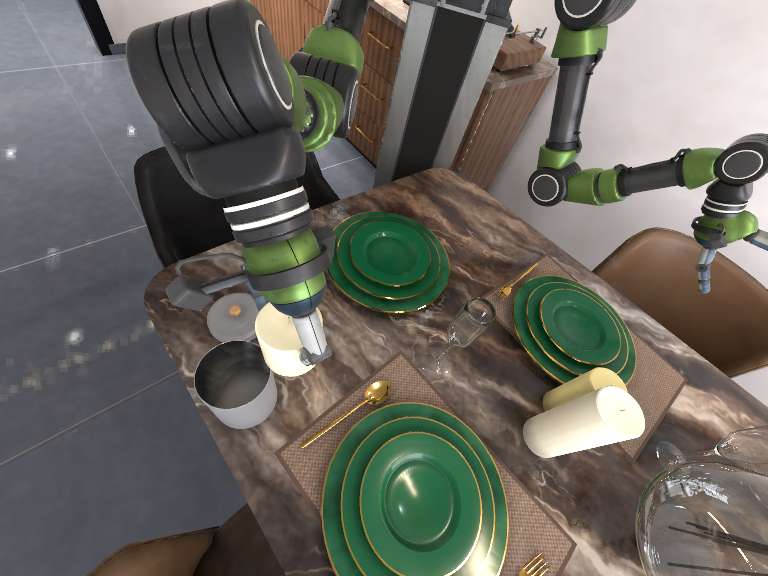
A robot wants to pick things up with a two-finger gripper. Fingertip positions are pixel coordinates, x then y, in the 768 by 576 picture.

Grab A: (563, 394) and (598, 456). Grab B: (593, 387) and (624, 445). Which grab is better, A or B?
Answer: B

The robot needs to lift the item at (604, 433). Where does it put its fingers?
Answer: [[590, 387], [625, 446]]

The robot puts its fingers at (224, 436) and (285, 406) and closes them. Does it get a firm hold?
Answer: No

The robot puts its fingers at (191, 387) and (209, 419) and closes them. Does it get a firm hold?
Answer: No

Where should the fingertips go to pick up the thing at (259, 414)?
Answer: [[215, 419], [276, 392]]

